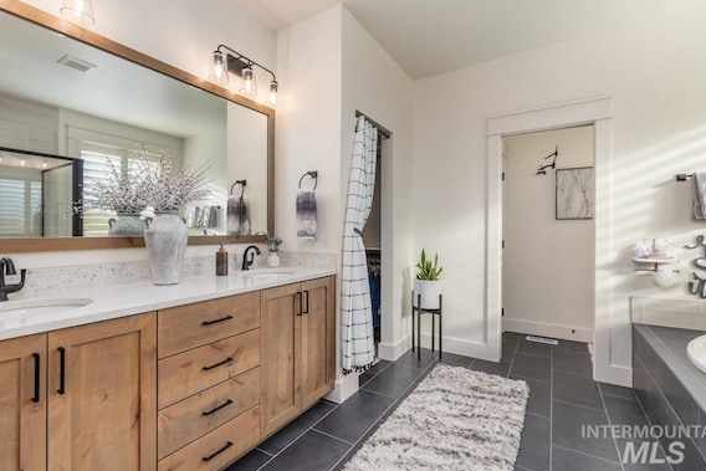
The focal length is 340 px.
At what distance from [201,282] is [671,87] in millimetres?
3452

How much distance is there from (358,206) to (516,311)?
8.65 ft

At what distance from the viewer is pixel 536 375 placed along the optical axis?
277cm

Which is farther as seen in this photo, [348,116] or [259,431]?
[348,116]

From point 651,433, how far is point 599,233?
1369mm

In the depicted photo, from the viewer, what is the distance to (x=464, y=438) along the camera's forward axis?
1.88m

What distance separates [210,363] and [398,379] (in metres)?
1.68

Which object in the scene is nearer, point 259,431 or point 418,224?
point 259,431

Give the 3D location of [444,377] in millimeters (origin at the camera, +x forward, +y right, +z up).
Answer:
(2689, 713, -1118)

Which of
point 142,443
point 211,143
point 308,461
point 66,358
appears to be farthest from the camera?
point 211,143

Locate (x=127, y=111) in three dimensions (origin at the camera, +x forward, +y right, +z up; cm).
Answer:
(168, -117, 64)

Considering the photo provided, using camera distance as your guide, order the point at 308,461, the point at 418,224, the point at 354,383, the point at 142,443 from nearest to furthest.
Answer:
the point at 142,443, the point at 308,461, the point at 354,383, the point at 418,224

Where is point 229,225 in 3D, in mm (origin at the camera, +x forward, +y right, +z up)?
(2236, -841, 66)

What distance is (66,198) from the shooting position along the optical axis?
1.46m

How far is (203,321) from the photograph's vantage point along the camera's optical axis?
1385 millimetres

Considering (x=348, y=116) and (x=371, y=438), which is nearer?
(x=371, y=438)

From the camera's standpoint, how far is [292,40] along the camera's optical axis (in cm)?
256

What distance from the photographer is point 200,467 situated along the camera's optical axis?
1385 mm

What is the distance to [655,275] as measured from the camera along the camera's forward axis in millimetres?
2501

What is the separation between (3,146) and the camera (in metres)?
1.26

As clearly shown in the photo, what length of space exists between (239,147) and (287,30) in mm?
1063

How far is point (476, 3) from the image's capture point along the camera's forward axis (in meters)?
2.39

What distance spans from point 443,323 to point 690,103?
2.50 m
